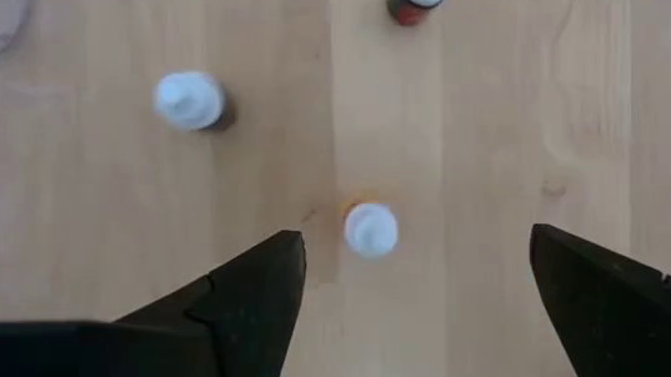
**Would you need to slide right to line up with the orange bottle? (yes/no)**
no

**In the direction the gripper is pointing, how far off is the orange bottle? Give it in cm.**
1.8

